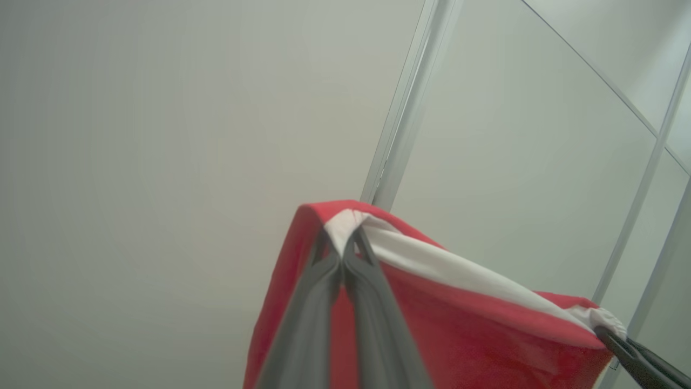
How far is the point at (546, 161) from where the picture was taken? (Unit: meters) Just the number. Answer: 0.628
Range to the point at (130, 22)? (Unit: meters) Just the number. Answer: 0.304
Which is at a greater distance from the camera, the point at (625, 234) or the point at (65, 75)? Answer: point at (625, 234)
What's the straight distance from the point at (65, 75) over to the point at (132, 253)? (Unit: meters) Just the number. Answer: 0.234
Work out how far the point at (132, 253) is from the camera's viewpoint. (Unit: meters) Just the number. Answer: 0.363
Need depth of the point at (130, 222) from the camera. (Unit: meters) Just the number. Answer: 0.354
